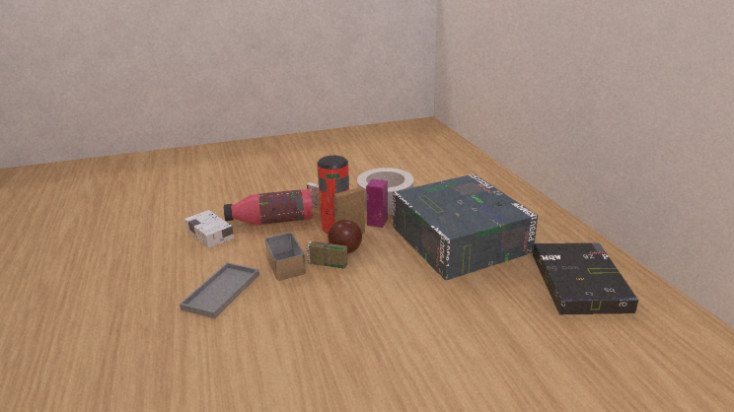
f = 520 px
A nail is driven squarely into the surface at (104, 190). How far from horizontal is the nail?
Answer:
90°
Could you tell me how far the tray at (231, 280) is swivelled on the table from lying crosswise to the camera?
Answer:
67°
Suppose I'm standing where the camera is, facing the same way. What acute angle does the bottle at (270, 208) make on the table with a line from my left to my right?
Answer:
10°
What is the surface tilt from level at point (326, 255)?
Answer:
90°
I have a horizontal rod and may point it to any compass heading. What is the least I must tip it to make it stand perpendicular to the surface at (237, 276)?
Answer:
90°
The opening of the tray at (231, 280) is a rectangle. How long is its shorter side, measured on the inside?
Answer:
5 cm
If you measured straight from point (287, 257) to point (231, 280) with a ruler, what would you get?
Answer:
10 cm
